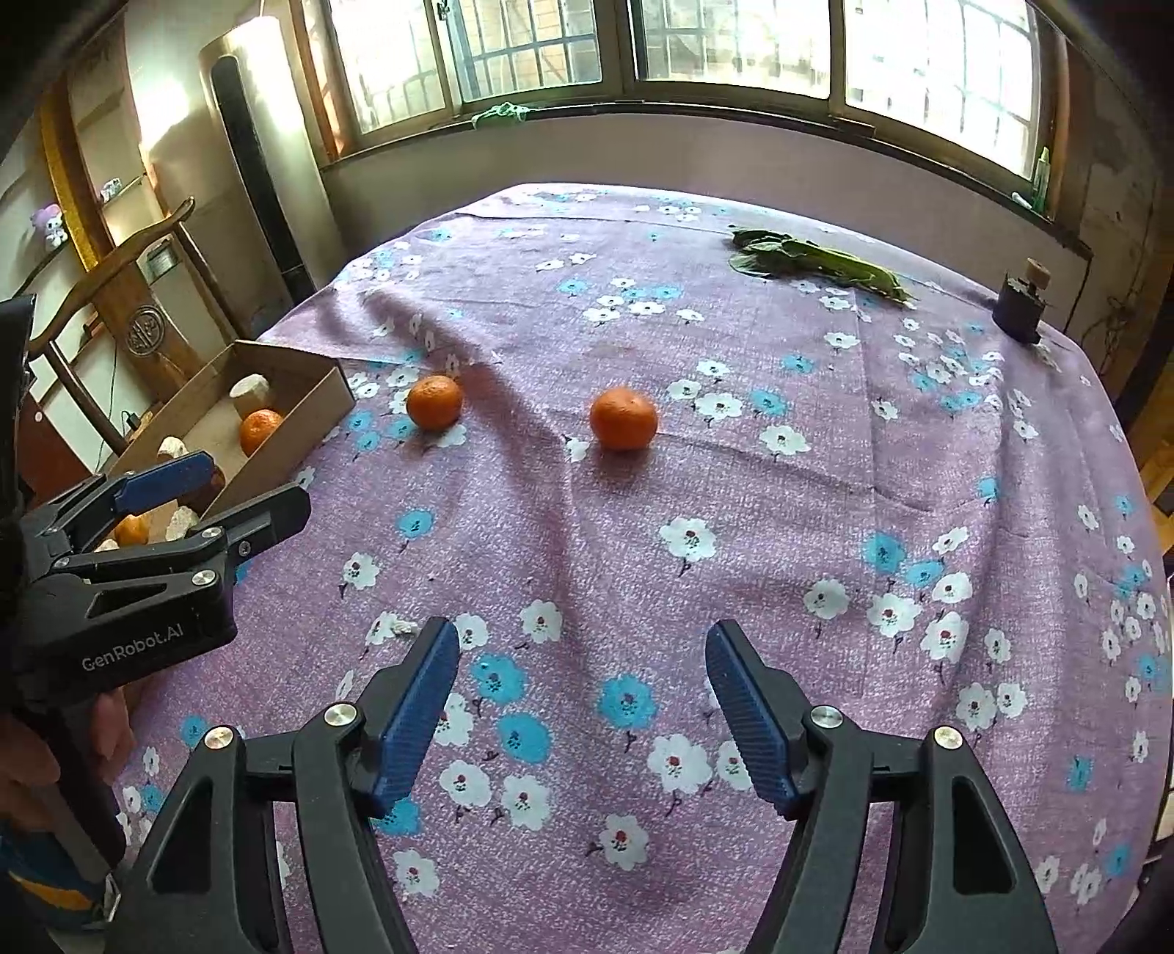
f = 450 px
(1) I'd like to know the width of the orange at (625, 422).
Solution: 3.4 centimetres
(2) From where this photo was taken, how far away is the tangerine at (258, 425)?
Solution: 24.7 centimetres
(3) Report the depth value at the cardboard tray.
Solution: 25.3 centimetres
